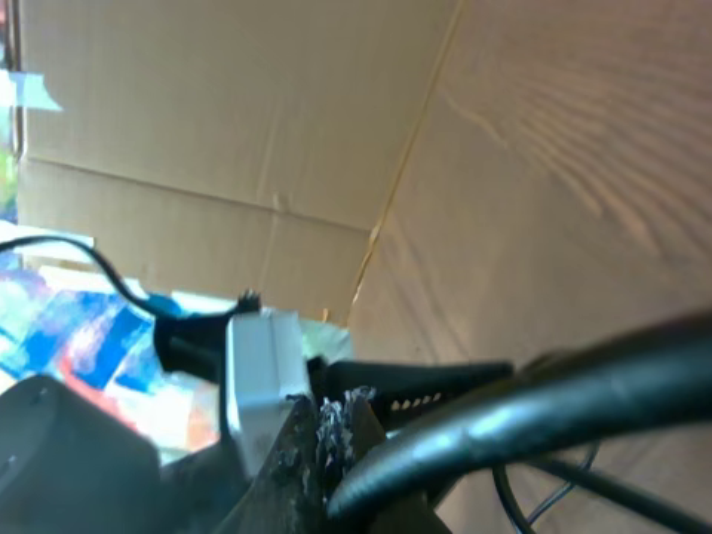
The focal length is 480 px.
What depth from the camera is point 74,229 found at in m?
0.785

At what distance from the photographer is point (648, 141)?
32.3cm

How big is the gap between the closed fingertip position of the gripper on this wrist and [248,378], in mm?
53

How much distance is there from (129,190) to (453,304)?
554mm

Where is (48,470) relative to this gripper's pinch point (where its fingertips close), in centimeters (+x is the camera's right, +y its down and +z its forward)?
(-10.0, 3.7, 6.5)

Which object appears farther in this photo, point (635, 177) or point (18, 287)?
point (18, 287)

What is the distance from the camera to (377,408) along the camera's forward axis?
0.199 meters

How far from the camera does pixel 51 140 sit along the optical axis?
0.708 m

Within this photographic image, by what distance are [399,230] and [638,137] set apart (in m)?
0.436

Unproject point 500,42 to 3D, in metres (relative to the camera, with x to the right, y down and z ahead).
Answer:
(0.161, -0.252, 0.549)

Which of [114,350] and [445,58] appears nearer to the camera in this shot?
[445,58]

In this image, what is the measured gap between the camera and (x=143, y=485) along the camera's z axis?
0.187 m

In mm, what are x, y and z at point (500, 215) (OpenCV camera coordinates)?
(139, -50, 478)

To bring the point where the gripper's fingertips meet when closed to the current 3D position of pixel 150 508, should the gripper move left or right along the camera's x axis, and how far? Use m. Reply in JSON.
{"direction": "left", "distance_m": 0.075}

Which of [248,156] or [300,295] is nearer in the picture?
[248,156]

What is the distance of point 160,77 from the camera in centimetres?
68.2

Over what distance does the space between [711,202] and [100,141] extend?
756 mm

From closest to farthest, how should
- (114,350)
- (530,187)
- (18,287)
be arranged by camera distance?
(530,187) → (18,287) → (114,350)

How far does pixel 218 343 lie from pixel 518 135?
0.404m

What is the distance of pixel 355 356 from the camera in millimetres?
848

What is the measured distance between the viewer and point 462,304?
1.700ft

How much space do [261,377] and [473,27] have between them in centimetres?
62.3

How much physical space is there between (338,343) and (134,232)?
439 mm

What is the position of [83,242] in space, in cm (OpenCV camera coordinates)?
(-47.2, -4.2, 79.9)

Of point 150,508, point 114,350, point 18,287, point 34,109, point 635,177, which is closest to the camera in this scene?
point 150,508

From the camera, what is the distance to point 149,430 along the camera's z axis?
3.409ft

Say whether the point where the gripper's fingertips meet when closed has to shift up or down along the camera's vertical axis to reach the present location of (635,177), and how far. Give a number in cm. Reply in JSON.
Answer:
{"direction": "up", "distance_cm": 9.3}
